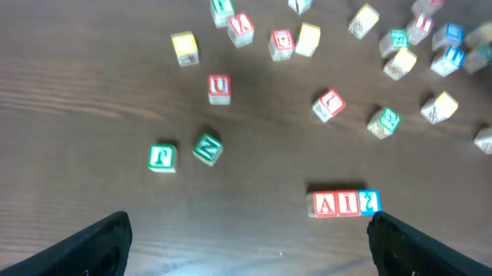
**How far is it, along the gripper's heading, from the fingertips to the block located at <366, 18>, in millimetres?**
380

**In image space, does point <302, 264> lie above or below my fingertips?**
Below.

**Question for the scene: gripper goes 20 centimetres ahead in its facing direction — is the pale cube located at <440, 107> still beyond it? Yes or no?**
Yes.

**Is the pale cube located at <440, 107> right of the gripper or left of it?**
right

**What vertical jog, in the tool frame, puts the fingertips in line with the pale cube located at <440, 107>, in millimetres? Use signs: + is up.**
-52

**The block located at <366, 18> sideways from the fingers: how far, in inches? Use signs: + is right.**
+8

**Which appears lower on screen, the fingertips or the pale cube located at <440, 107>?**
The fingertips.

